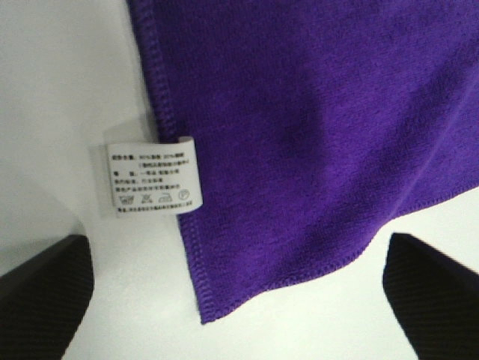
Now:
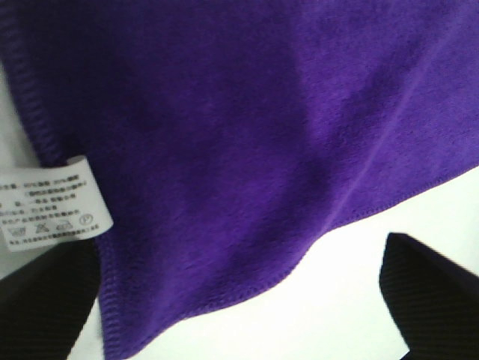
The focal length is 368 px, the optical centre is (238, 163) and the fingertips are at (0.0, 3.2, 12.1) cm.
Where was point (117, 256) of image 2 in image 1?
[202, 232]
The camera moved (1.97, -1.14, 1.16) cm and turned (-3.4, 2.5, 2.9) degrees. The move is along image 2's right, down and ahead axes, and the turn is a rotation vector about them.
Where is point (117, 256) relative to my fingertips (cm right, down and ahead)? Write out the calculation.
In image 1: (202, 232)
Lens distortion: small
Without the rotation = (202, 232) rotated by (3.4, -2.5, -2.9) degrees = (189, 212)
Parallax in x = 189 − 117 = 72 px
Pixels from centre = 189 − 238 = -49 px
Depth = (focal length × move right − pixels from centre × move ahead) ÷ parallax = (368 × 1.97 − (-49) × 1.16) ÷ 72 = (724.96 − (-56.84)) ÷ 72 = 781.8 ÷ 72 = 10.9 cm
Right of the camera = (x − centre x) × depth ÷ focal length = (117 − 238) × 10.9 ÷ 368 = -3.6 cm
Down from the camera = (y − centre y) × depth ÷ focal length = (256 − 163) × 10.9 ÷ 368 = 2.8 cm
From the fingertips = (right, down, depth) − fingertips = (-3.6, 2.8, 10.9) − (0.0, 3.2, 12.1) = (-3.6, -0.4, -1.2) cm
Between the fingers? maybe
